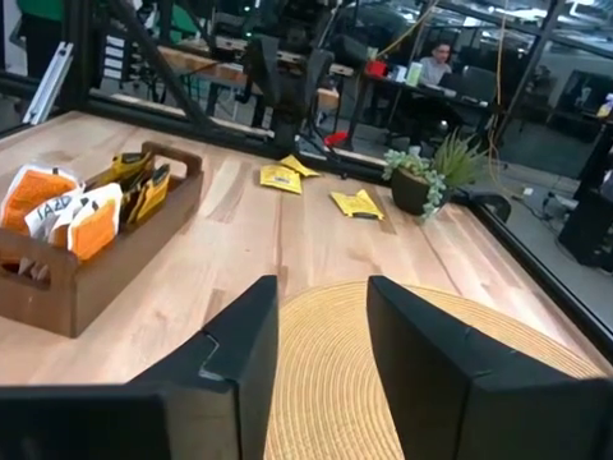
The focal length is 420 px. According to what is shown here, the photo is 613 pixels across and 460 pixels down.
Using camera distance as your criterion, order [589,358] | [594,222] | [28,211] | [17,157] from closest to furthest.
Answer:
1. [28,211]
2. [589,358]
3. [17,157]
4. [594,222]

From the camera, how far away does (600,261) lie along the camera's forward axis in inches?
122.62

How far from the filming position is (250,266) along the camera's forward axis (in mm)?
413

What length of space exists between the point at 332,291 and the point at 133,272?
185mm

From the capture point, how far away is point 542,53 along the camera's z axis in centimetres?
394.7

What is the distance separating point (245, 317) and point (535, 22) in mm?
4709

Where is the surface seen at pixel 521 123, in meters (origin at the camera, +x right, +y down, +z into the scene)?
(2.129, -1.056, 4.164)

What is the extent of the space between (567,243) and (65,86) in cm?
366.3

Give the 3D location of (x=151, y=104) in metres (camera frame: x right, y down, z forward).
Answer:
(-0.296, -0.239, 0.776)

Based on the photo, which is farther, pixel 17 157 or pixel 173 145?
pixel 173 145

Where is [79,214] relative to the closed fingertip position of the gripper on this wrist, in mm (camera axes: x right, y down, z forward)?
(-154, -28, 154)

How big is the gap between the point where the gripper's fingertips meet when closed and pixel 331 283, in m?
0.319

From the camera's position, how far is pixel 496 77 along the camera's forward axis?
3904 millimetres

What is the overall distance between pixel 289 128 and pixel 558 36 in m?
4.257

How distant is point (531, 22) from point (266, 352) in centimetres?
469.5

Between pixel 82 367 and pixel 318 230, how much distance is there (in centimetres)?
32.4

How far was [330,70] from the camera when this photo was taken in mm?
508

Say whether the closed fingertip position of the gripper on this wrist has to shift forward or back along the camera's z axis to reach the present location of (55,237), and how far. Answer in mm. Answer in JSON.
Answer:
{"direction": "forward", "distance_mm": 145}

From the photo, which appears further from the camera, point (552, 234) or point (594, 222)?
point (552, 234)

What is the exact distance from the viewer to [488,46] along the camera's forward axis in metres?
3.921

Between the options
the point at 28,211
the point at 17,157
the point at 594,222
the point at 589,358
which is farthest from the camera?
the point at 594,222

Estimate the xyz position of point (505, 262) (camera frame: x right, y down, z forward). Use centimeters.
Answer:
(27.9, 4.6, 59.2)

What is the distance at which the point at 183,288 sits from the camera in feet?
1.162

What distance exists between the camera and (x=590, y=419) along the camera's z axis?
0.040 meters

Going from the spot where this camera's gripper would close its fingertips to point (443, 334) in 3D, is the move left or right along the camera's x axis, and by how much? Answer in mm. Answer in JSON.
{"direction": "right", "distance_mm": 18}

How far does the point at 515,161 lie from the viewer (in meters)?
4.340
